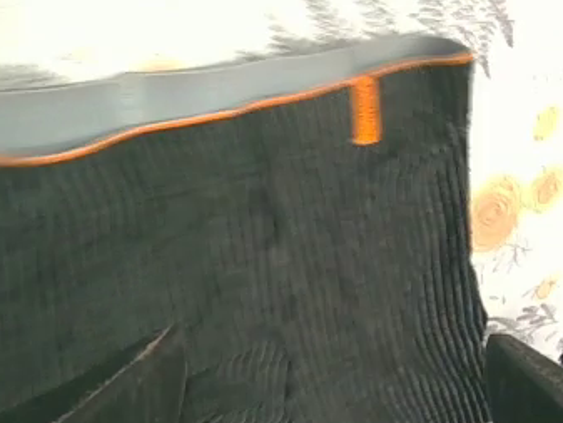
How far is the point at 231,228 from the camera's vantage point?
0.274 m

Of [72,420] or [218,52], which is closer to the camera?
[72,420]

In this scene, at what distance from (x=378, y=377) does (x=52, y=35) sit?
0.219 metres

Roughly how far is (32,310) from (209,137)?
0.298ft

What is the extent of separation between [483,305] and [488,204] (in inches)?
2.17

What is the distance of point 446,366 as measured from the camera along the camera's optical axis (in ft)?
1.159

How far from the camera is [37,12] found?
0.224 metres

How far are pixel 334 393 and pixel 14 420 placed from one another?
25.0 cm

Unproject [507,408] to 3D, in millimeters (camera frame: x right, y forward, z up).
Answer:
(46, 127, -40)

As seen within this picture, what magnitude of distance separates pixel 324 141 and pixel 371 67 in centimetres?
3.9

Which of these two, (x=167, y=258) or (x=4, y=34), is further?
(x=167, y=258)

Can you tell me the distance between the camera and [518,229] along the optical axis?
1.183ft

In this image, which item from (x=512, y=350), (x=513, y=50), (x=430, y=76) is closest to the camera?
(x=512, y=350)

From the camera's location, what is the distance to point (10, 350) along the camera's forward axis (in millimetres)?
246

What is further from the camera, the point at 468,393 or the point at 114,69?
the point at 468,393

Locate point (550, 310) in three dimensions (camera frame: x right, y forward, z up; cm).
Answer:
(17.0, 39.6, -6.2)

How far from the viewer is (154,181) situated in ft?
0.828

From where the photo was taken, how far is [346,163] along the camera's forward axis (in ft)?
0.943

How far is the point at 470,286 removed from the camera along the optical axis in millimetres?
338

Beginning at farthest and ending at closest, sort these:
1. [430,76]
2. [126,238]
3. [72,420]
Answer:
[430,76] > [126,238] > [72,420]

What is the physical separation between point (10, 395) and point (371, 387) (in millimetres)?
173

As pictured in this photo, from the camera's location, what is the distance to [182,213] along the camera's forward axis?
0.262 meters

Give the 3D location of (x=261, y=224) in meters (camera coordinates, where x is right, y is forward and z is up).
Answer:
(-0.008, 0.279, -0.006)
